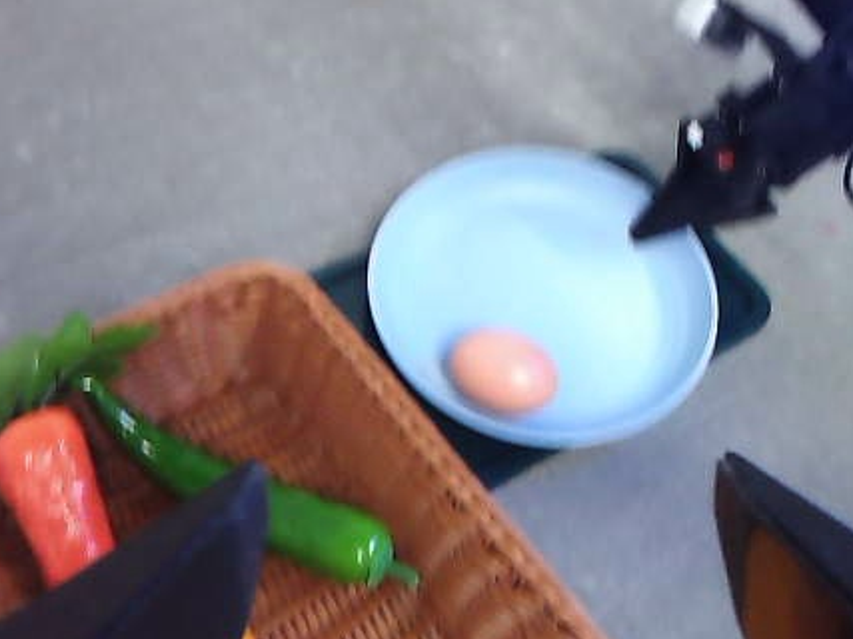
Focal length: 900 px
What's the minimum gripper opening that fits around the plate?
The width of the plate is 211 mm.
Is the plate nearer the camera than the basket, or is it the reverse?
In the comparison between the plate and the basket, the closer to the camera is the basket.
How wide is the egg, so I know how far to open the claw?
In reality, the egg is 58 mm wide.
